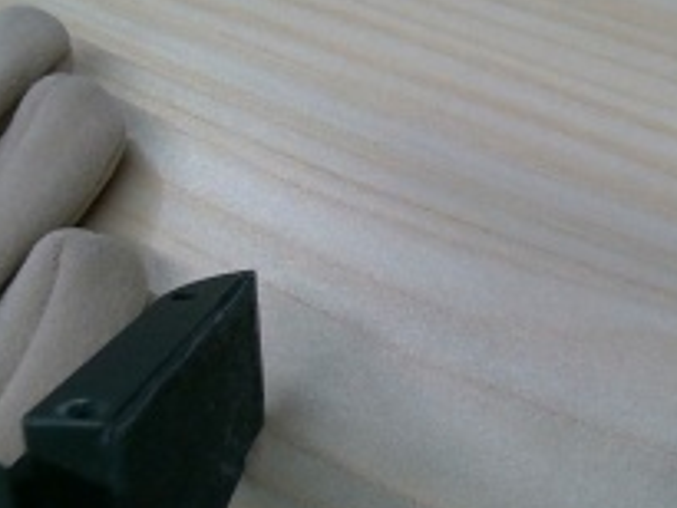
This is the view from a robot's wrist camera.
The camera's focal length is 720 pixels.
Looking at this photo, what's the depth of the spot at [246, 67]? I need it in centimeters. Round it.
Estimated at 14 centimeters.
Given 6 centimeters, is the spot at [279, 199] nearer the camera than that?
No.
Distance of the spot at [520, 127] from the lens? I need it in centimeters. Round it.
It's roughly 13 centimeters from the lens.
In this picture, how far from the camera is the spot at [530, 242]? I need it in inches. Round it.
It's about 4 inches away.
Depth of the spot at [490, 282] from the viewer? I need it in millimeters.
Maybe 112 millimeters.
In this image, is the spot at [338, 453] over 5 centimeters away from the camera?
Yes.
